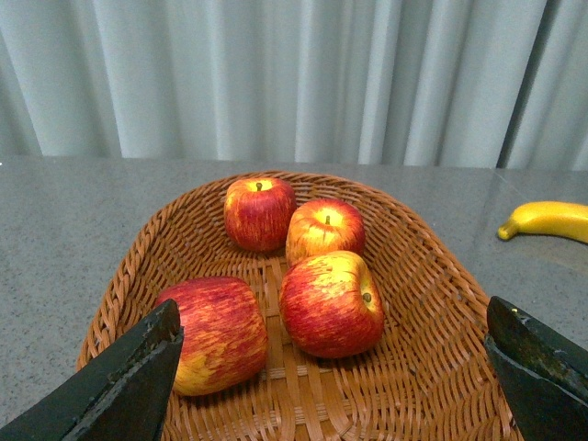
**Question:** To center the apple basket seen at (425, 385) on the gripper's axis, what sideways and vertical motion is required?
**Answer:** Right by 0.075 metres and down by 0.133 metres.

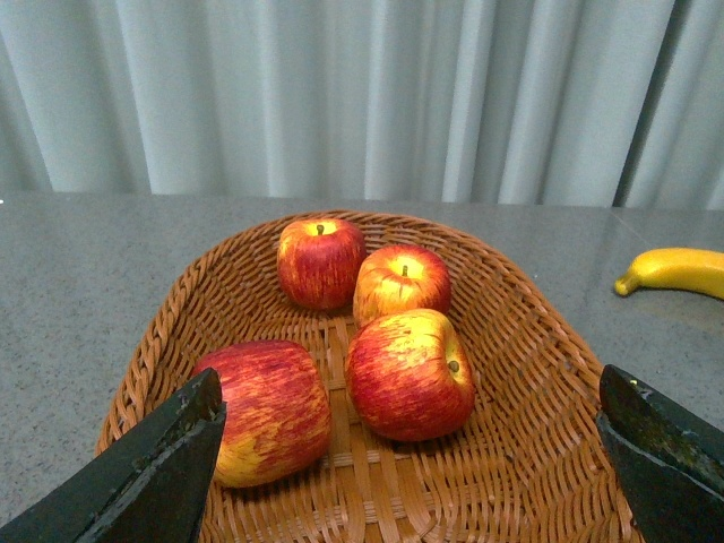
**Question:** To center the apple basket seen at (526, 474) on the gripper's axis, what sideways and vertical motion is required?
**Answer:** Right by 0.075 metres and down by 0.132 metres.

